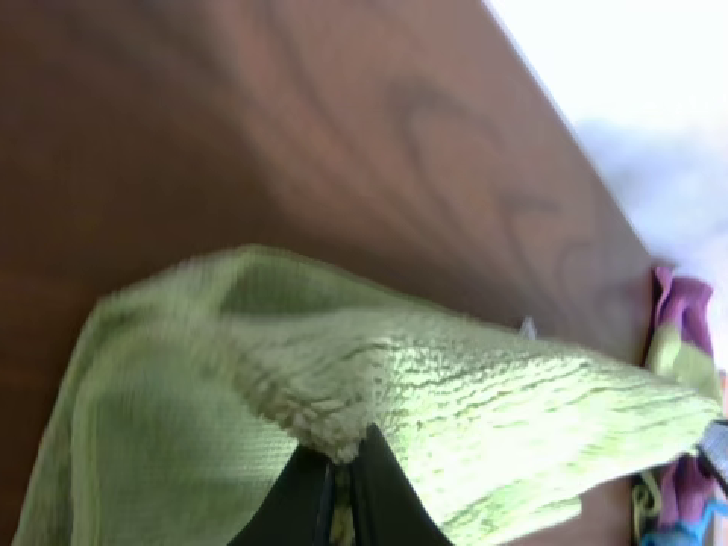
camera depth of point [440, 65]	10 in.
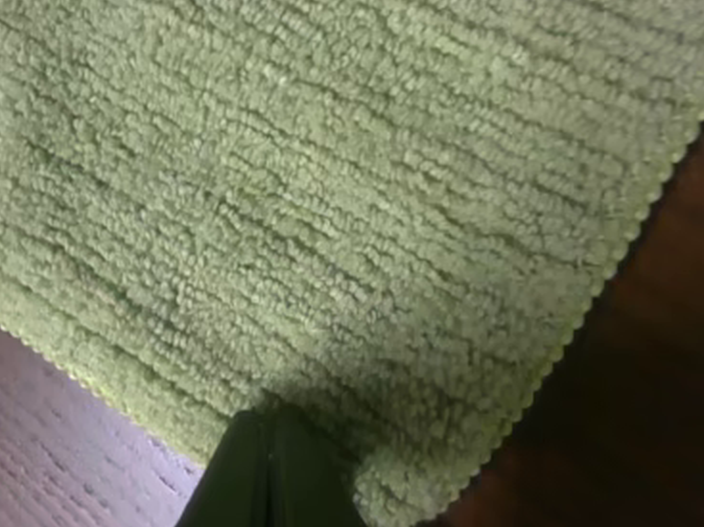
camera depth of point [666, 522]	3 in.
